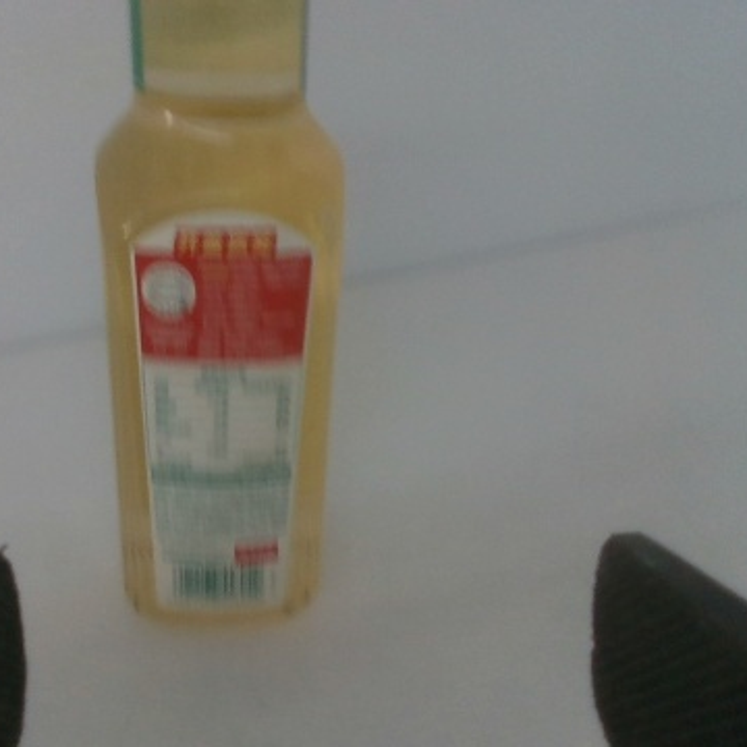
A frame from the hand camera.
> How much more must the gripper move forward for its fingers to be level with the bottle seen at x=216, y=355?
11.4cm
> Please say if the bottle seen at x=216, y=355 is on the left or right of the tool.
left
